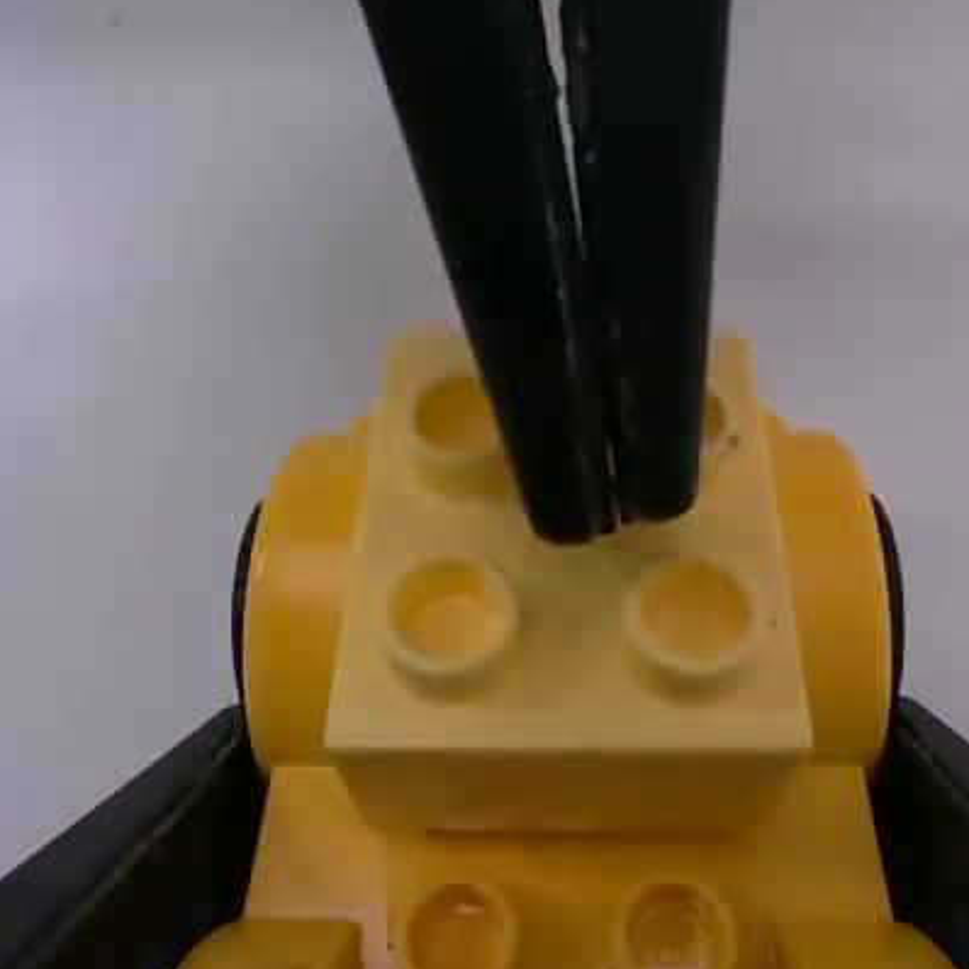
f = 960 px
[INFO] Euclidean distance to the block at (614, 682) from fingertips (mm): 36
